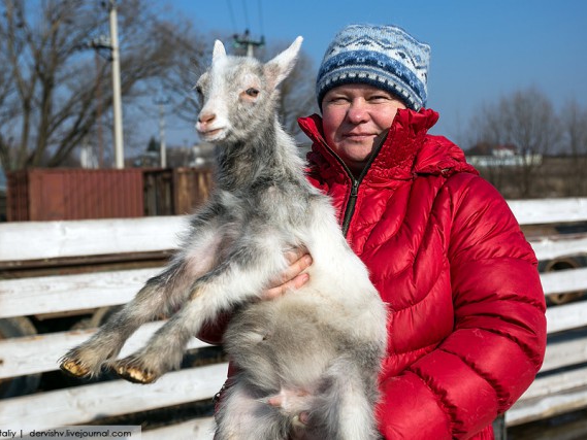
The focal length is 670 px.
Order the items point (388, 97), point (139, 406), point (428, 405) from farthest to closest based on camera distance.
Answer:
point (139, 406) > point (388, 97) > point (428, 405)

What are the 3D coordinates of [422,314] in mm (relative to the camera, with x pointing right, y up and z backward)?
(428, -315, -2250)

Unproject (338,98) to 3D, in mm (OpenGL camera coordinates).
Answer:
(172, 463, -2569)

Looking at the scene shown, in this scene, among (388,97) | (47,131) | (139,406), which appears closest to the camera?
(388,97)

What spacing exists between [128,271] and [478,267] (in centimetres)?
306

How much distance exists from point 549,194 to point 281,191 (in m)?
23.9

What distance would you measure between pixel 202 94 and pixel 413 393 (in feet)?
4.54

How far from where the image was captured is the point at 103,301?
14.9ft

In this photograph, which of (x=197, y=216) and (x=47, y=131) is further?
(x=47, y=131)

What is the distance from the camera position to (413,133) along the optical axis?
7.89 feet

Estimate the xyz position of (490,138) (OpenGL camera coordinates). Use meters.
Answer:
(6.95, 2.88, -23.97)

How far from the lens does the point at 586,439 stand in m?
5.80

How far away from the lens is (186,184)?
56.7 ft

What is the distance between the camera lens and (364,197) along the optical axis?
249 cm

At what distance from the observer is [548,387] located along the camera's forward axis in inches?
244

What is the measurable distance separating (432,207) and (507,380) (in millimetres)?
619

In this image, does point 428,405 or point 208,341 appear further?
point 208,341

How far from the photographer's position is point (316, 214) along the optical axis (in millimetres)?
2553

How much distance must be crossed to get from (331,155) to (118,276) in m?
2.53

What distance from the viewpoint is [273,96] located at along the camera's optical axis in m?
2.80

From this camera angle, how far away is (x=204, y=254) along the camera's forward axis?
104 inches

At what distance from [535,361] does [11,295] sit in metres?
3.24
